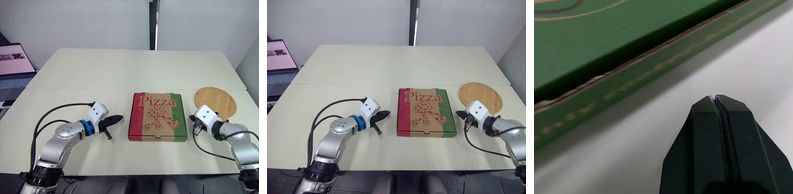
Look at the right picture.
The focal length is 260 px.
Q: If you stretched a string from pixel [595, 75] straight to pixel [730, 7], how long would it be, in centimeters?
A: I get 6.8 cm.
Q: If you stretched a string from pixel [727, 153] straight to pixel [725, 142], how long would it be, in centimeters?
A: I get 0.3 cm.
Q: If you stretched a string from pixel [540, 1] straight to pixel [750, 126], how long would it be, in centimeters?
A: I get 7.8 cm.
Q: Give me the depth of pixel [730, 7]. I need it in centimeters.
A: Roughly 11.3 cm from the viewpoint.
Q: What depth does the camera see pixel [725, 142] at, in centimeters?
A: Pixel [725, 142] sits about 6.8 cm away.
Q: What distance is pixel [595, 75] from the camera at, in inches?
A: 3.6 in from the camera.
